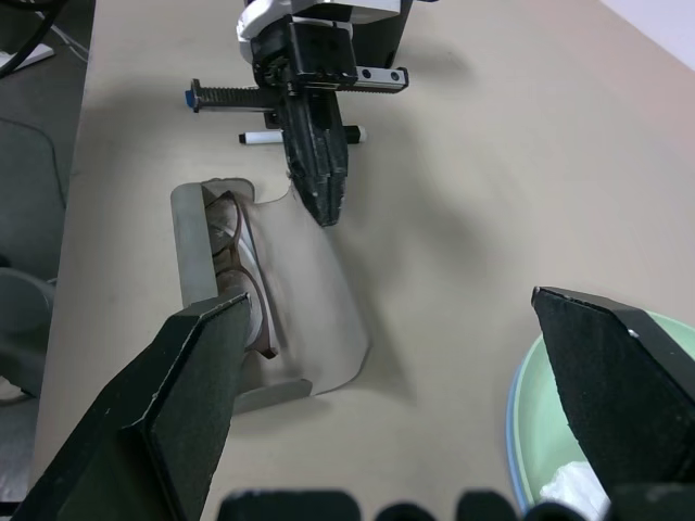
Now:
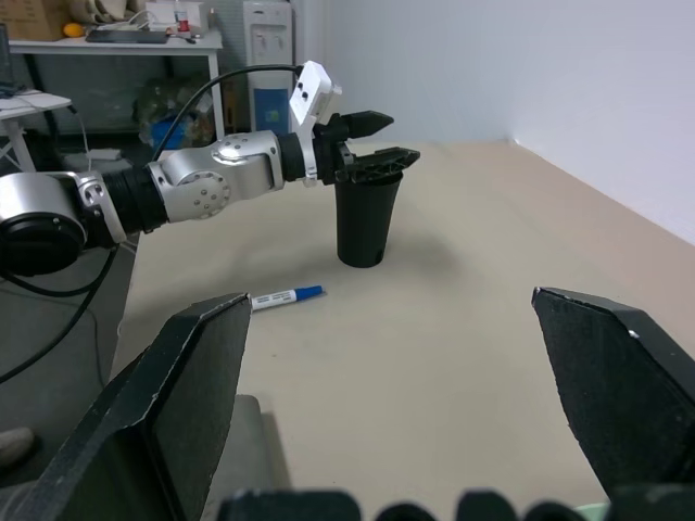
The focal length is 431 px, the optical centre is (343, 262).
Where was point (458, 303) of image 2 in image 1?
[476, 125]
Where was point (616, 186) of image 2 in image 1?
[666, 16]
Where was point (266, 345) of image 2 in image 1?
[255, 146]
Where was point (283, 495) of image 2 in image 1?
on the gripper
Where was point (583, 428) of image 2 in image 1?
on the gripper
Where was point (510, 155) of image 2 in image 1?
out of view
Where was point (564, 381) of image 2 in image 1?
on the gripper
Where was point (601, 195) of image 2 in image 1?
[644, 28]
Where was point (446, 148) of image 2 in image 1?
out of view
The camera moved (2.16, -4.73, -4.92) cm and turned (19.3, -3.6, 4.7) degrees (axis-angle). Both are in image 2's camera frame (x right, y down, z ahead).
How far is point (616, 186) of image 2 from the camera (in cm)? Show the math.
In image 1: (666, 16)
Lens distortion: small
Without the rotation = (666, 16) rotated by (-19.3, 3.6, -4.7) degrees = (650, 153)
Disparity in x = 650 - 616 = 34 px
Pixels from centre = 650 - 343 = 307 px
Depth = (focal length * move right - pixels from centre * move ahead) / disparity = (431 * 2.16 - 307 * (-4.92)) / 34 = (930.96 - (-1510.44)) / 34 = 2441.4 / 34 = 71.8 cm
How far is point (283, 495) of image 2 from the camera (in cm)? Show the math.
In image 1: it moves with the camera, so can't triangulate
Depth by eye: about 4.9 cm
